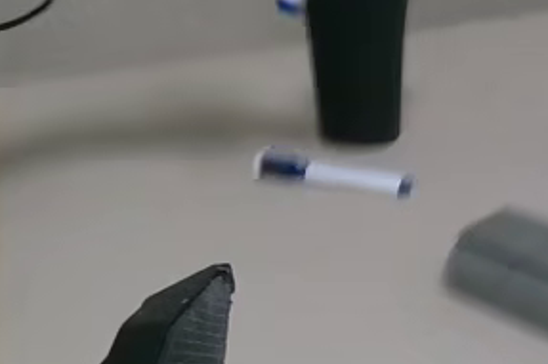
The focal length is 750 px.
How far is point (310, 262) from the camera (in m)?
0.404
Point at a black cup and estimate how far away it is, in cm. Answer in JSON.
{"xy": [356, 6], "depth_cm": 48.7}
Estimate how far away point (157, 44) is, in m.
1.116
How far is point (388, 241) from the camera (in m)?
0.421
